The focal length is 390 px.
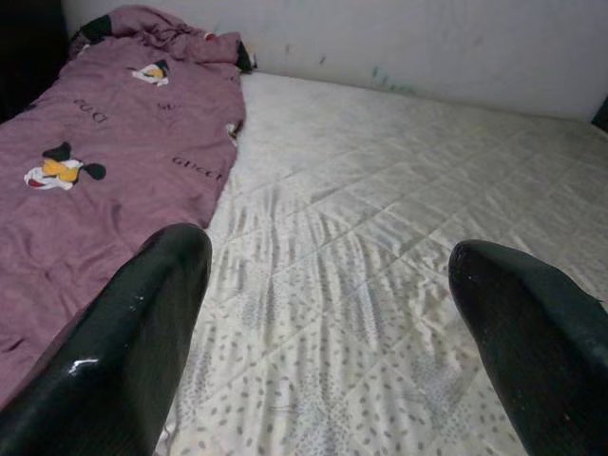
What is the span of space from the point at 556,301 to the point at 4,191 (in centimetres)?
71.2

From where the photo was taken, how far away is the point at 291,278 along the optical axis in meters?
0.547

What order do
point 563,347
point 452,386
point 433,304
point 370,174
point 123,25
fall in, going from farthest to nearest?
point 123,25, point 370,174, point 433,304, point 452,386, point 563,347

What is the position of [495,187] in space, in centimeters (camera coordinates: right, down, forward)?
(43.1, -9.1, 88.4)

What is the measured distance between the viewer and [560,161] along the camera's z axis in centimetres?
108.9

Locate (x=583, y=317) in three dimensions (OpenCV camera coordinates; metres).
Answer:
(0.044, 0.015, 0.062)

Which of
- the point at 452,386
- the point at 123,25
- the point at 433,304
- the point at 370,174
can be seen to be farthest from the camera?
the point at 123,25

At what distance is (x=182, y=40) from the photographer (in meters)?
1.112

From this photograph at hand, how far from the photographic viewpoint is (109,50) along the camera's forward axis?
39.85 inches

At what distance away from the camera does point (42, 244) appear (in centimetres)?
49.6

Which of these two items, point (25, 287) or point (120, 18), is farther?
point (120, 18)

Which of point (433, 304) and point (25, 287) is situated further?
point (433, 304)

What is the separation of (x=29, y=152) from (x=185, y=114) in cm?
30.6

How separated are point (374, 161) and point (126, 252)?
22.84 inches

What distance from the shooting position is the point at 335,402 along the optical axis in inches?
16.33

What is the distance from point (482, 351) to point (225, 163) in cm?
70.5

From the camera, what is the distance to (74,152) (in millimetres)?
677

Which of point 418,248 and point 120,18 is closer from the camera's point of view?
point 418,248

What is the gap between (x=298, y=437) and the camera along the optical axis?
0.381 meters

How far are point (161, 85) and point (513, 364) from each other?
100.3 centimetres

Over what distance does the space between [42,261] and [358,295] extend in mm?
410

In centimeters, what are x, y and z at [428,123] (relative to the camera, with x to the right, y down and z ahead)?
(36.0, -31.0, 114.6)

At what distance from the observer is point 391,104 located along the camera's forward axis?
1.211 meters
